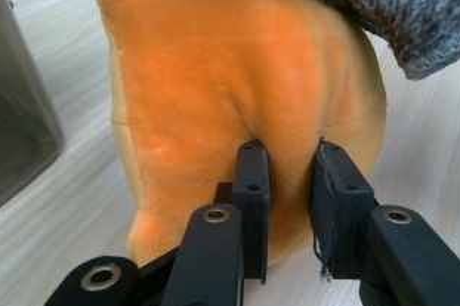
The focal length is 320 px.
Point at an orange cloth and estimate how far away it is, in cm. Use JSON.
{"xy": [244, 65], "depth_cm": 9.4}
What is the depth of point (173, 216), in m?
0.110
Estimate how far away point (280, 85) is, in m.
0.102
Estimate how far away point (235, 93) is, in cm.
9.9
